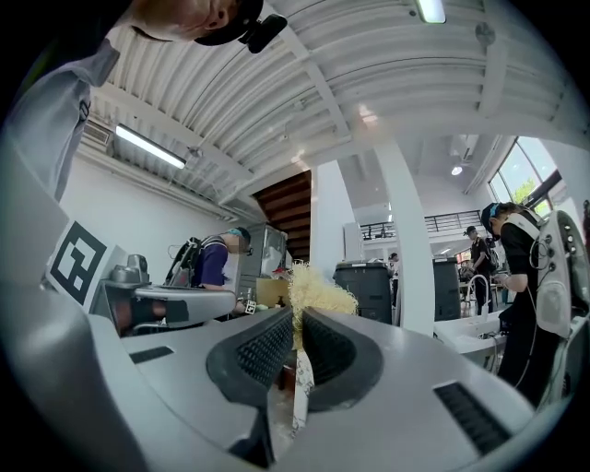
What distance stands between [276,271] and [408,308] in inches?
59.14

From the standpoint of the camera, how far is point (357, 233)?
2.58 metres

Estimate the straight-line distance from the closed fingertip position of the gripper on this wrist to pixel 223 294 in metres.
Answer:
0.07

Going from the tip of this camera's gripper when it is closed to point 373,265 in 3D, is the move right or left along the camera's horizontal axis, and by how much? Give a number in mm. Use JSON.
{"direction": "right", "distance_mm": 743}

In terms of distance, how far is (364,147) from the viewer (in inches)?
59.12

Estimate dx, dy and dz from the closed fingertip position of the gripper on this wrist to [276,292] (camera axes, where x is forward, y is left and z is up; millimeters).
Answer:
(1314, 230, -532)

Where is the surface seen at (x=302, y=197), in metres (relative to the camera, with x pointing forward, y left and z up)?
(2.580, -0.088, 0.769)

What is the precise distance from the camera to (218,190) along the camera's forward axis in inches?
117.97

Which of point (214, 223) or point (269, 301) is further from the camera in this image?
point (214, 223)

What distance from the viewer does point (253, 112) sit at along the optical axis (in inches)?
54.06

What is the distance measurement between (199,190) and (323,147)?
311.3 cm

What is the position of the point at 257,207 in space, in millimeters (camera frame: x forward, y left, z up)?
(3173, 960, 716)

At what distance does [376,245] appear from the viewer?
5613 millimetres

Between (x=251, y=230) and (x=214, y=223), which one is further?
(x=214, y=223)

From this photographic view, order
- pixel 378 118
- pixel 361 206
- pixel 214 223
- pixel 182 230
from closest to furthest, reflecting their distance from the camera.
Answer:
pixel 378 118
pixel 182 230
pixel 214 223
pixel 361 206

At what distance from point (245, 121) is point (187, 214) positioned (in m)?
2.76

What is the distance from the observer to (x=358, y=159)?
3.15 metres

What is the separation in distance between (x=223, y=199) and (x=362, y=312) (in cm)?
333.2

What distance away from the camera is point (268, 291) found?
147.4 cm

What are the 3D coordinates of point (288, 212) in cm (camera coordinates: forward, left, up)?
(302.2, 22.4, 56.5)

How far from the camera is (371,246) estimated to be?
5.74m

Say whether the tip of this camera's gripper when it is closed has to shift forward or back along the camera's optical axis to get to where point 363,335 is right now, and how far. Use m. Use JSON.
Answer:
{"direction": "back", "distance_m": 0.048}

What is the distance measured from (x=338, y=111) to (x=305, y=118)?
0.46m

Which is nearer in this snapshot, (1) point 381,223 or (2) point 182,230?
(2) point 182,230

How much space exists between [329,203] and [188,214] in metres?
3.42

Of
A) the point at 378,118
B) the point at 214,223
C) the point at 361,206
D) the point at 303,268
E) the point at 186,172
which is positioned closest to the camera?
the point at 303,268

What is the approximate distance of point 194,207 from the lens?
3.08 m
